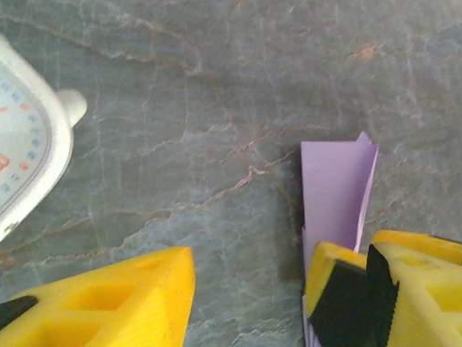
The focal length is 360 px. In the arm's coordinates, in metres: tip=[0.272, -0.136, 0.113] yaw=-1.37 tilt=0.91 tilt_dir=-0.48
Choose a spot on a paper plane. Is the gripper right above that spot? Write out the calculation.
Paper plane: at (336, 184)
Where the gripper would land: (148, 237)
Error right in the image: about 0.130 m
Error up in the image: about 0.030 m
Image right, in the arm's axes = (cos(yaw), sin(yaw)) = (cos(-1.37), sin(-1.37)) = (0.199, -0.980)
Image up, in the arm's axes = (-sin(yaw), cos(yaw)) = (0.980, 0.199)
Move = error right * image right + error up * image up = 0.130 * (0.199, -0.980) + 0.030 * (0.980, 0.199) = (0.055, -0.121) m
Goal = tip + move = (0.272, -0.136) + (0.055, -0.121) = (0.327, -0.257) m
Distance to move = sqrt(0.055^2 + (-0.121)^2) = 0.133 m
Lined up (within 0.02 m)? 0.133 >= 0.02, so no
